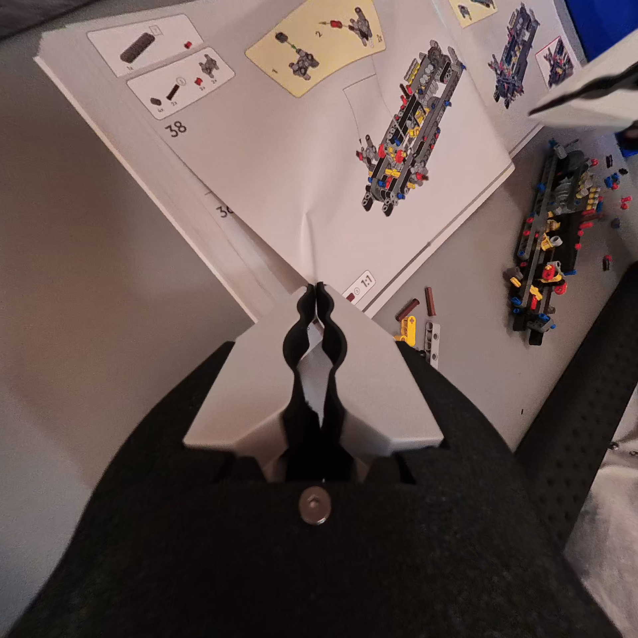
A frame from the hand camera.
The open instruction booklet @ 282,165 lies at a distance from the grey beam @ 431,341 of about 0.164 meters.
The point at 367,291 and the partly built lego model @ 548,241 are 0.223 meters apart.
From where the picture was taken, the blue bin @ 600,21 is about 0.338 meters away.
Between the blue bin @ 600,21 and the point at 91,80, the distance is 0.573 meters.
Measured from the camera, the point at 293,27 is 0.171 meters away.
